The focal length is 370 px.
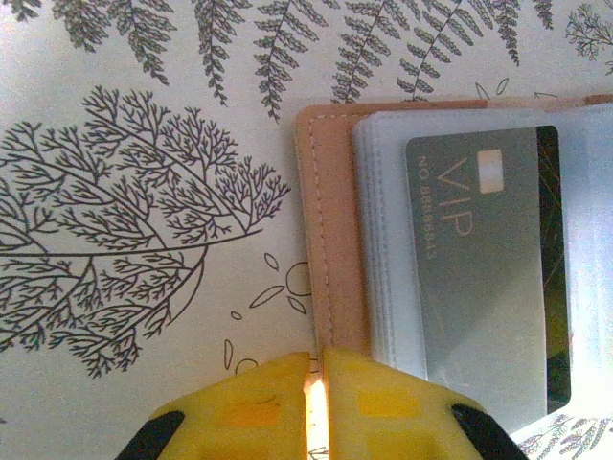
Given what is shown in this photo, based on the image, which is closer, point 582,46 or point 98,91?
point 98,91

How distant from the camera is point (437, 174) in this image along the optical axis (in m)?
0.091

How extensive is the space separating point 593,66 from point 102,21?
0.492 ft

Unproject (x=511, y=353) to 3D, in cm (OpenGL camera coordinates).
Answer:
(5.7, -3.4, -10.3)

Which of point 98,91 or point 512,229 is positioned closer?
point 98,91

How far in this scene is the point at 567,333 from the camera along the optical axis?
113 millimetres

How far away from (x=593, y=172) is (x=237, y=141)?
0.107 m

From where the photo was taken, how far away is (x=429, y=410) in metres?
0.062

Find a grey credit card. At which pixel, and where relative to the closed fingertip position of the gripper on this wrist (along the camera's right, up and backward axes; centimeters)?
(483,258), offset (4.4, 2.7, -0.4)

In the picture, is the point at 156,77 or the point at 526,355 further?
the point at 526,355

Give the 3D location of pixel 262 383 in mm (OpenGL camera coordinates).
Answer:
(-9, -30, -73)

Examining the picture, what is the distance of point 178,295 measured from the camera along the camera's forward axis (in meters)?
0.083

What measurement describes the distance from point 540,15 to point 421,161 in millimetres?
76

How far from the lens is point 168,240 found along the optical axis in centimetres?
8.2

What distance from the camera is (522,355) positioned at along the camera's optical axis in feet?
0.345

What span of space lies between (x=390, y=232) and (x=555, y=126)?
0.060 metres

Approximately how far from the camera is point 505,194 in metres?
0.099

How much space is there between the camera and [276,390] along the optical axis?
7.2 cm
